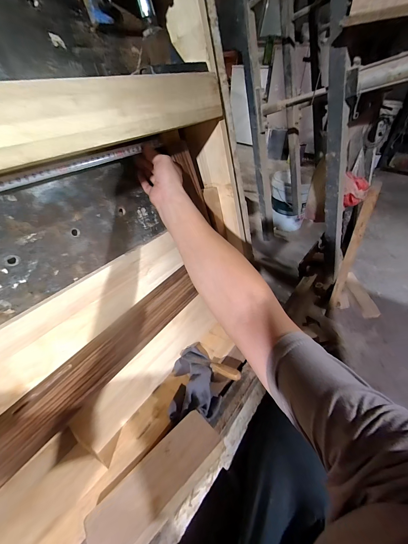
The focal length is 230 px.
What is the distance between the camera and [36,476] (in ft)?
1.26

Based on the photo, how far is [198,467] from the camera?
0.42 meters

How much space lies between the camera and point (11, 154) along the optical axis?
238mm

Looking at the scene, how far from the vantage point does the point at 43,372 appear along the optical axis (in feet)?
1.29

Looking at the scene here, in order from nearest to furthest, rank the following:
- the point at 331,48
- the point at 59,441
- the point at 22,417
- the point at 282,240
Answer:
the point at 22,417, the point at 59,441, the point at 331,48, the point at 282,240

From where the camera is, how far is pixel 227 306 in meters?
0.32

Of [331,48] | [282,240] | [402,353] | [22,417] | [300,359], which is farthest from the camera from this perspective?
[282,240]

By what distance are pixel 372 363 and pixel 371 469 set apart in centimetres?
112.4

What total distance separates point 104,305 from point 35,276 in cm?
12.6

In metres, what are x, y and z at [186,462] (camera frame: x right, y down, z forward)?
(-0.032, 0.353, 0.425)

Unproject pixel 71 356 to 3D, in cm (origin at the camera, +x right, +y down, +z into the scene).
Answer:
(-24.2, 15.5, 42.1)

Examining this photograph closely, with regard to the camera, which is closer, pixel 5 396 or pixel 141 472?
pixel 5 396

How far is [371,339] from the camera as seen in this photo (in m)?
1.14

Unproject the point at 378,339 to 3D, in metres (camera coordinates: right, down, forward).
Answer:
(0.864, 0.336, 1.142)

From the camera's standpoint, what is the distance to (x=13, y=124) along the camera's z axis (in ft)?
0.78

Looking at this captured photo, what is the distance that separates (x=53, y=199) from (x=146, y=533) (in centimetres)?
55.7

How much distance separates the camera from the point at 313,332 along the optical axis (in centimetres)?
109.9

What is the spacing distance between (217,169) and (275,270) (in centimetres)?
113.7

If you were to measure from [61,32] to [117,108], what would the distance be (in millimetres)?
182

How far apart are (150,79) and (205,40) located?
19.2 centimetres

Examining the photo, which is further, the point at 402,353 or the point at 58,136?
the point at 402,353

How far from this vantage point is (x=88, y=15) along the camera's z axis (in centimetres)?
36.9

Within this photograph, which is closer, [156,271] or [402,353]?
[156,271]
